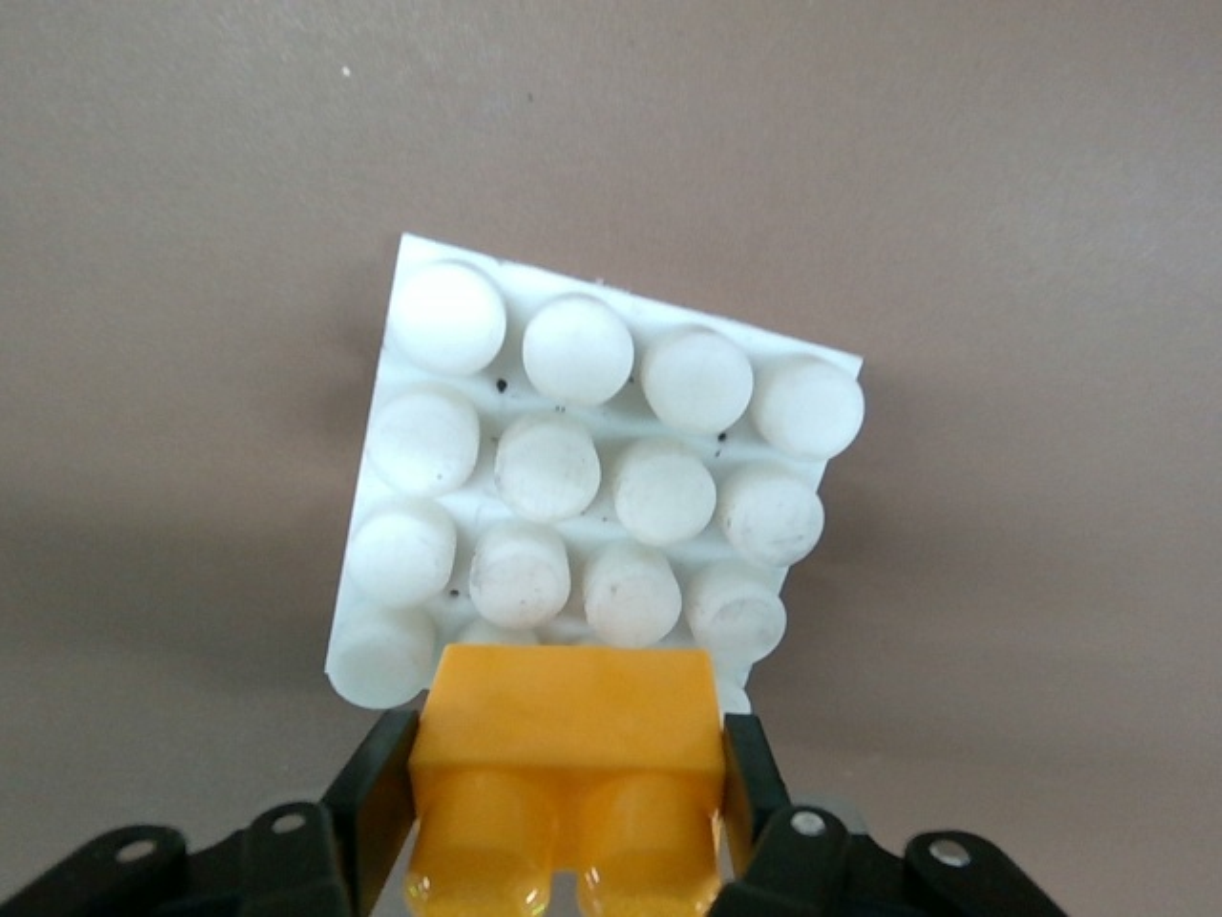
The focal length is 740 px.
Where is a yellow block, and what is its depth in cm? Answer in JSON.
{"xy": [568, 774], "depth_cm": 14.3}
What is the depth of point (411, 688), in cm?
20.3
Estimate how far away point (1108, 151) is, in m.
0.205
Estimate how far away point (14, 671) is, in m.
0.213
